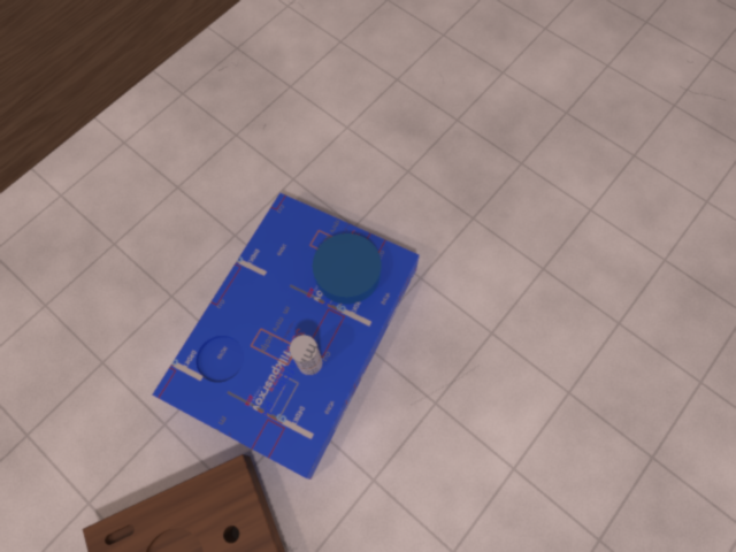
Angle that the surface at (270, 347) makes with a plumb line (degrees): 90 degrees
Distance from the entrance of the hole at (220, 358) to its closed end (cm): 0.4 cm
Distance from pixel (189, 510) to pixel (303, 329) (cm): 10.1 cm
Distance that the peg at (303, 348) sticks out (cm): 3.0 cm
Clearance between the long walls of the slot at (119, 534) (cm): 0.5 cm
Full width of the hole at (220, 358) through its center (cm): 2.5 cm
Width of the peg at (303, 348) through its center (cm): 1.3 cm
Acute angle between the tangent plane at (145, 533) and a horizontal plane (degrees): 0 degrees
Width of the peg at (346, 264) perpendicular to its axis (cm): 3.6 cm
